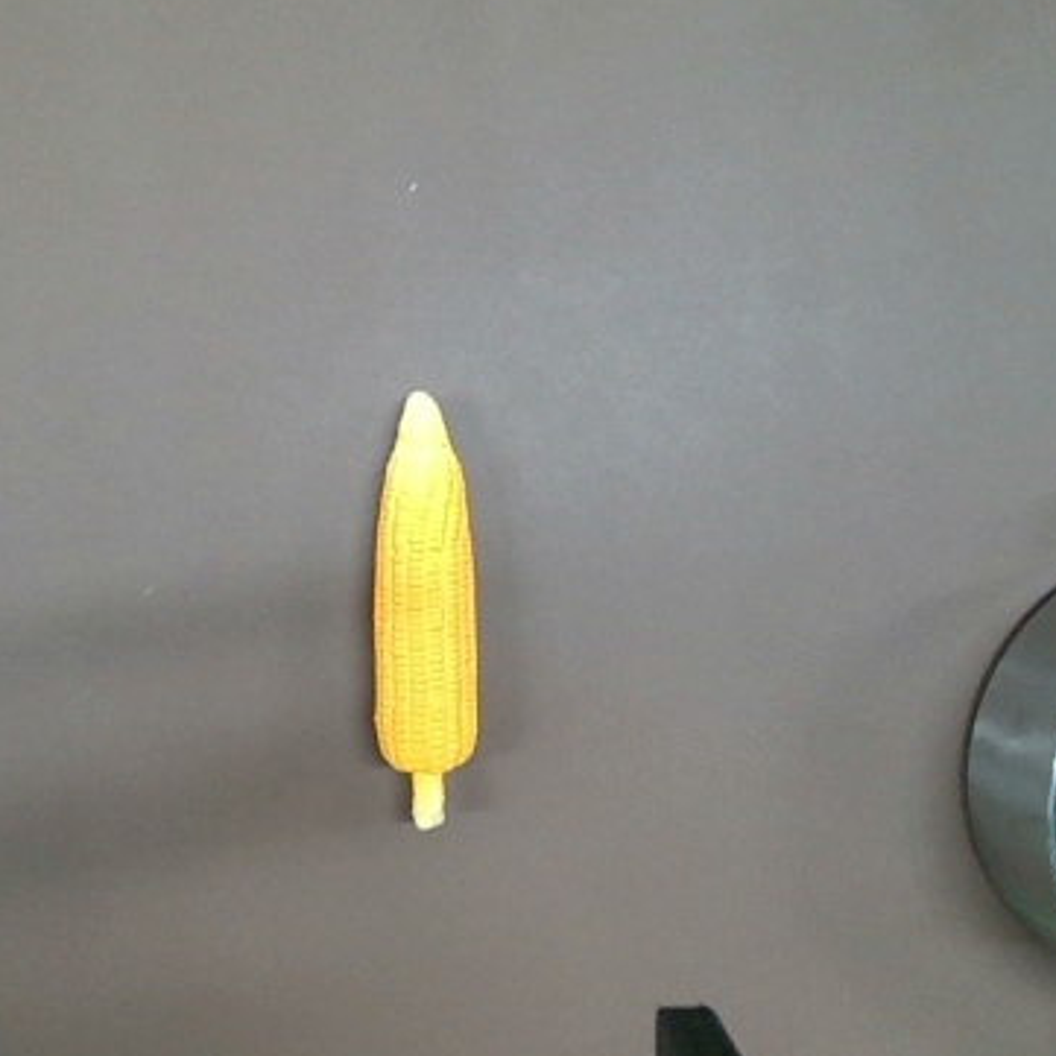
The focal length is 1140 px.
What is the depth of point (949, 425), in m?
0.56
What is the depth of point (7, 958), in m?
0.59
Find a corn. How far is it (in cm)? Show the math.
Location: (425, 533)
Edge pixels: (425, 393), (425, 829)
Size in the image = 829 - 393 = 436 px
Real size ≈ 21.0 cm
Distance = focal length · real size / size in the image = 1140 · 21.0 / 436 = 54.9 cm
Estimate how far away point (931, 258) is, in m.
0.55
